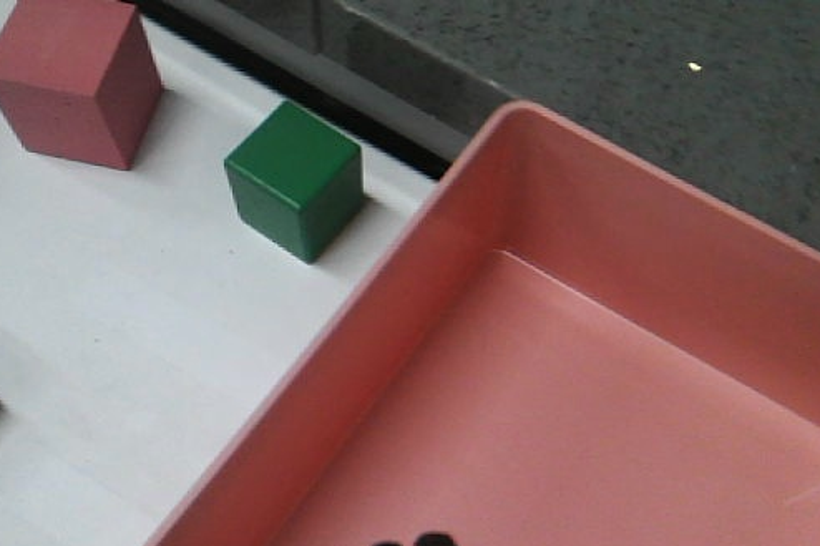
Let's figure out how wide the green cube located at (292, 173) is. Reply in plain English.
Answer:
That'd be about 65 mm.
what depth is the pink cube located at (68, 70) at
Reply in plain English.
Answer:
The camera is 398 mm from the pink cube located at (68, 70).
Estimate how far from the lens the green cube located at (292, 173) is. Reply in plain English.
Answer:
The camera is 393 mm from the green cube located at (292, 173).
